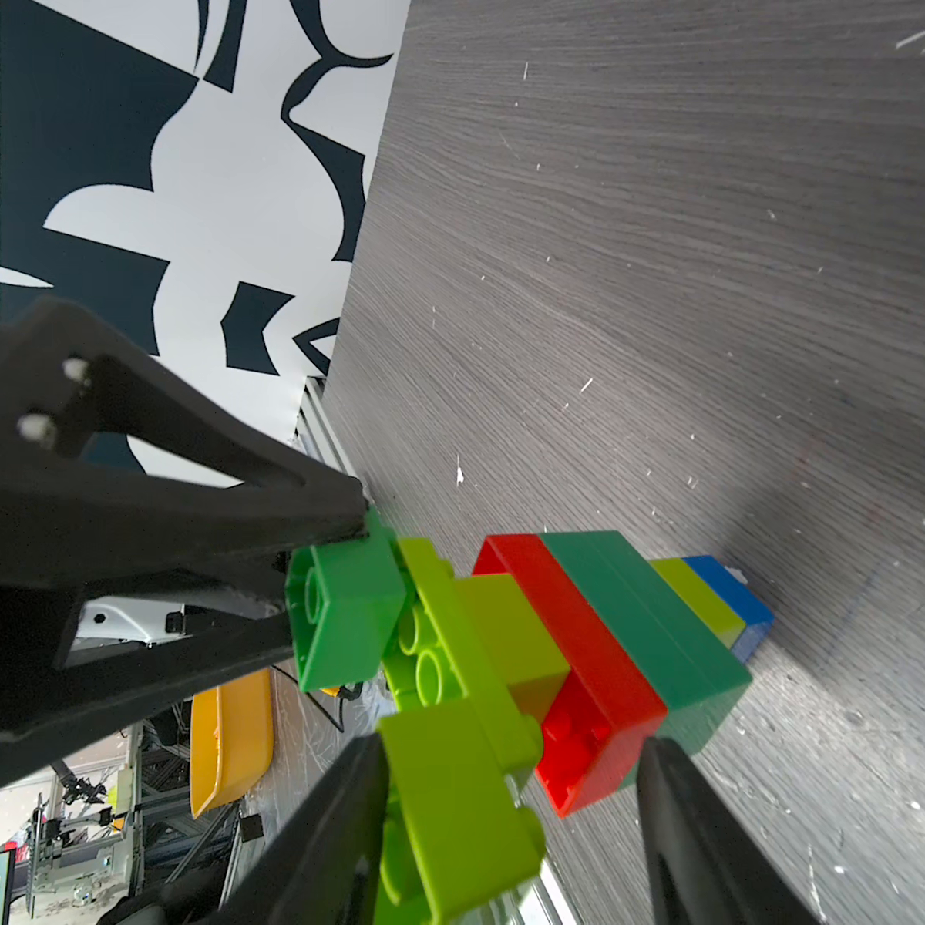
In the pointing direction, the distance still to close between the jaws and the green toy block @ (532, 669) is 1 inch.
